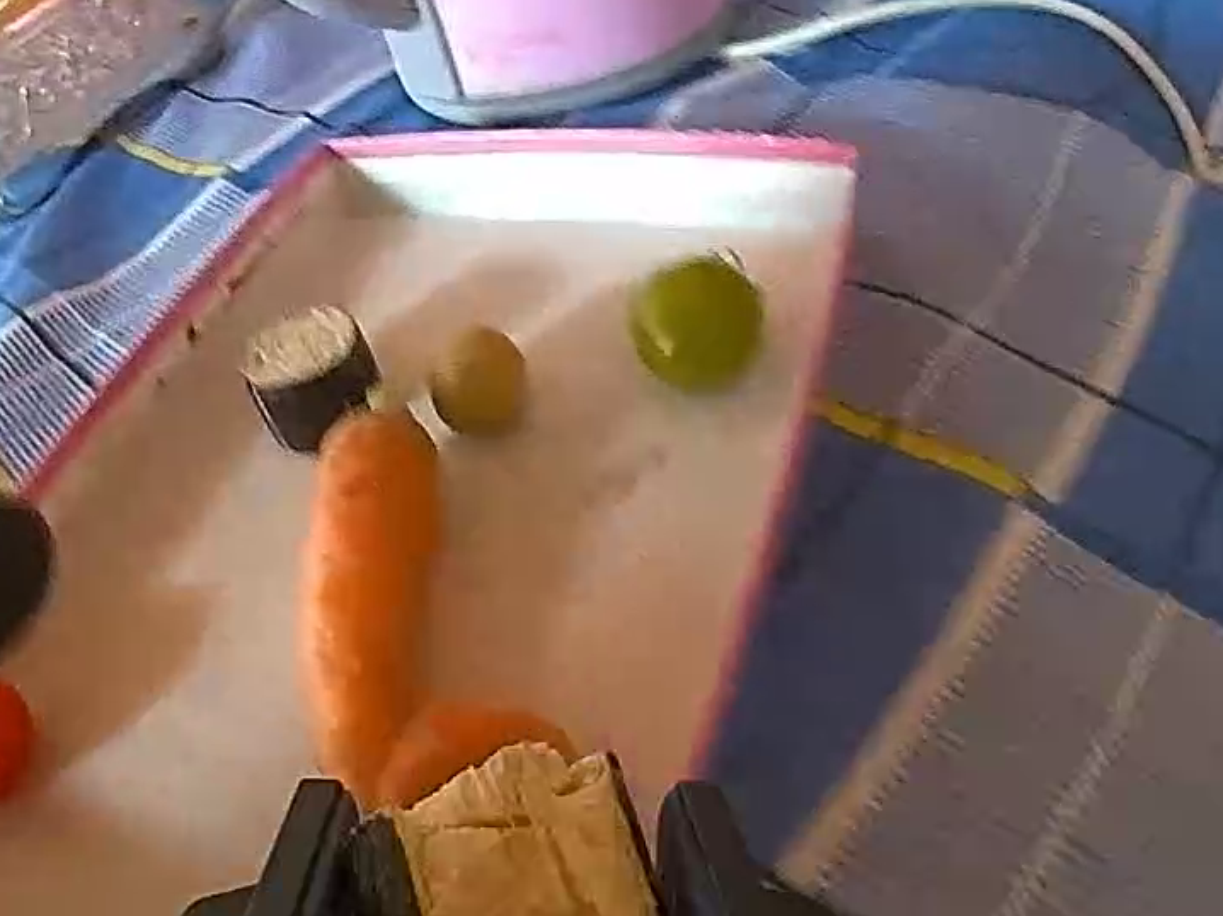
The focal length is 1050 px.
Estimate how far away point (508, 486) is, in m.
0.26
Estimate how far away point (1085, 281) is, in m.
0.26
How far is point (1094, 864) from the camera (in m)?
0.17
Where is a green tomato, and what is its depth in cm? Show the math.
Location: (694, 312)
Edge pixels: (636, 347), (763, 305)
Apparent size = sqrt((763 - 636)**2 + (347 - 305)**2) = 134 px
True size ~ 3.3 cm
Depth = focal length * true size / apparent size = 1050 * 3.3 / 134 = 25.9 cm
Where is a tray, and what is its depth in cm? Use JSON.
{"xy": [608, 542], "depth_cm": 23.7}
